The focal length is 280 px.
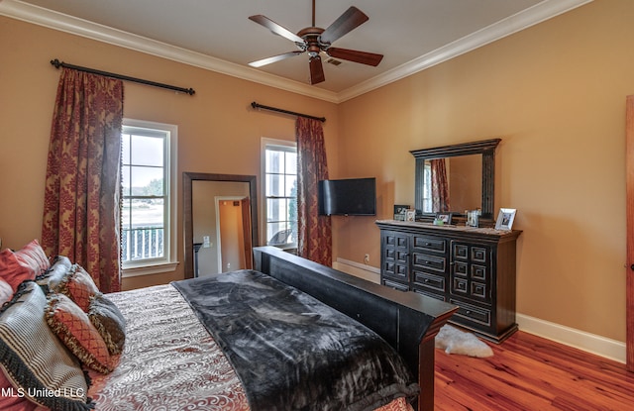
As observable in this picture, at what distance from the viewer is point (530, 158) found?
2.94 metres

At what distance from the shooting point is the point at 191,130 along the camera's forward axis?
3.73 meters

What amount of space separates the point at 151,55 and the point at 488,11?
3.80 meters

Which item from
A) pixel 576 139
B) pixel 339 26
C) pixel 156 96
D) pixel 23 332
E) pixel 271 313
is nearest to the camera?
pixel 23 332

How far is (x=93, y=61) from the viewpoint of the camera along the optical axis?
3119 millimetres

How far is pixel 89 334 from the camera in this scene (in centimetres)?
127

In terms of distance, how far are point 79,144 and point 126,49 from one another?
49.5 inches

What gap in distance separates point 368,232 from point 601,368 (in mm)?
2961

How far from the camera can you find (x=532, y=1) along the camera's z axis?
105 inches

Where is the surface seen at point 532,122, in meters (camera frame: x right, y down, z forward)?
(2.22, -0.86, 2.92)

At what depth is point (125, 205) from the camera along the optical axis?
3.35 m

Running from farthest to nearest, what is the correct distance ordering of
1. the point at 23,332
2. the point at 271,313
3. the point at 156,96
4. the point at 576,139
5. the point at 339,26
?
1. the point at 156,96
2. the point at 576,139
3. the point at 339,26
4. the point at 271,313
5. the point at 23,332

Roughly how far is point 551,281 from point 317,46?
3167mm

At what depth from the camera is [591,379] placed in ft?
7.19

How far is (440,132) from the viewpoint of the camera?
146 inches

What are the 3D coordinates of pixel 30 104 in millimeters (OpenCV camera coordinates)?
(-2879, -1014, 2840)

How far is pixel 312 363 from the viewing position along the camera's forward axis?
123 centimetres

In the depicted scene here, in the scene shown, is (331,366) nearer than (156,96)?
Yes

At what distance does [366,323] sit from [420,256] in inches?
79.0

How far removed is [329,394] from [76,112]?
11.7 feet

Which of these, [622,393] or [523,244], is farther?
[523,244]

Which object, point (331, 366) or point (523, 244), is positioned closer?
point (331, 366)

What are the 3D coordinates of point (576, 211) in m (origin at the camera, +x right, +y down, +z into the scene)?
(2.43, 0.06, 2.66)
